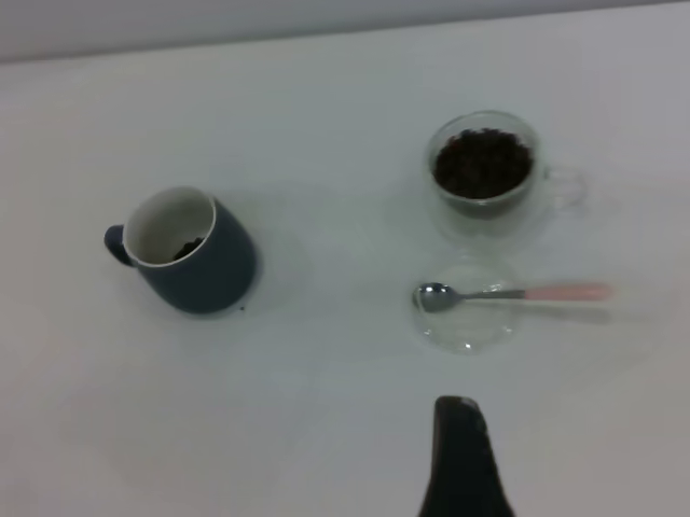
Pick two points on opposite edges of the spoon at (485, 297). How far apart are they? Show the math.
Real size: about 14.6 cm
Edge pixels: (413, 297), (608, 297)
Apparent size = 608 - 413 = 195 px
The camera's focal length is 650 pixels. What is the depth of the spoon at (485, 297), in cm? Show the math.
Distance from the camera = focal length * real size / apparent size = 650 * 14.6 / 195 = 48.7 cm
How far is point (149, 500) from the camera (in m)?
0.508
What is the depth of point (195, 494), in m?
0.501
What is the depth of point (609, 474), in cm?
44.1
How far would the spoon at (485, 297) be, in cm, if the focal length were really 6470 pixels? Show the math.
Distance from the camera = focal length * real size / apparent size = 6470 * 14.6 / 195 = 484.4 cm
